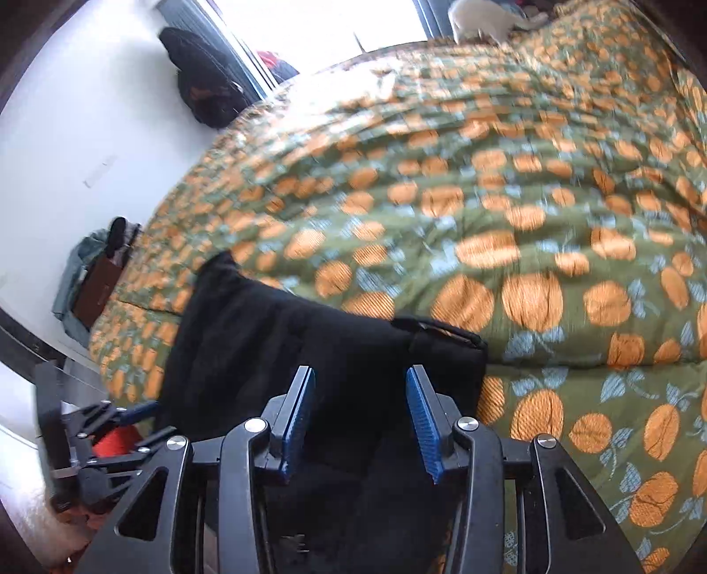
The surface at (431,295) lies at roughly 7.9 in from the camera.
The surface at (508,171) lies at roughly 9.7 in from the camera.
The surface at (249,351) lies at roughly 7.2 in from the camera.
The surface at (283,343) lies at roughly 6.7 in from the camera.
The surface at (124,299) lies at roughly 20.7 in from the camera.
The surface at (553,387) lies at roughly 5.3 in from the camera.
